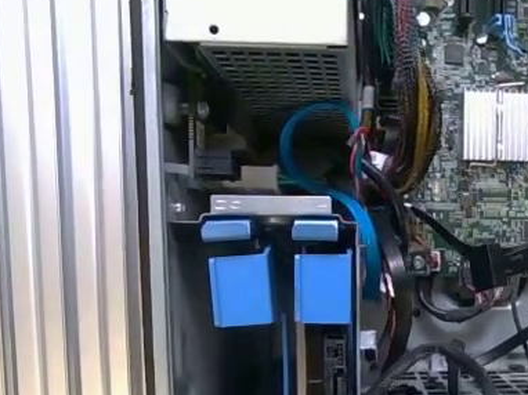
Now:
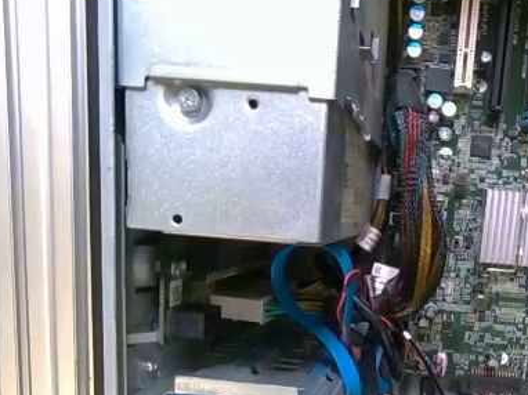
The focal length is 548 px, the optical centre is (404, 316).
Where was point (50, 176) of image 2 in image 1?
[33, 113]
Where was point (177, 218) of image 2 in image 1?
[214, 29]
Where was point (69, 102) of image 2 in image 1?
[51, 41]
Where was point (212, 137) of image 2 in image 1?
out of view
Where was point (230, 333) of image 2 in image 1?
hidden
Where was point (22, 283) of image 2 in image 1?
[6, 225]
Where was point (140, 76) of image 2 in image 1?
out of view
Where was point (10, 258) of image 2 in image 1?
out of view
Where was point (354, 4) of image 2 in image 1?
out of view
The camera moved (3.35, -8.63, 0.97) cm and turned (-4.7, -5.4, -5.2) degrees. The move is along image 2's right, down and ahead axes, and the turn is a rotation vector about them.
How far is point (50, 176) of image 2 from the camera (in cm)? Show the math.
In image 1: (33, 113)
Lens distortion: too large to triangulate
Depth ≈ 33.3 cm
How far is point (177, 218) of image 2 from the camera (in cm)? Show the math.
In image 1: (214, 29)
Lens distortion: small
Without the rotation = (214, 29) rotated by (4.7, 5.4, 5.2) degrees = (292, -37)
Shift in y = -37 - 218 = -255 px
Pixels from centre = -37 - 316 = -353 px
Depth = (focal length · move down - pixels from centre · move ahead) / shift = (548 · (-8.63) - (-353) · 0.97) / (-255) = (-4729.24 - (-342.41)) / (-255) = -4386.83 / (-255) = 17.2 cm
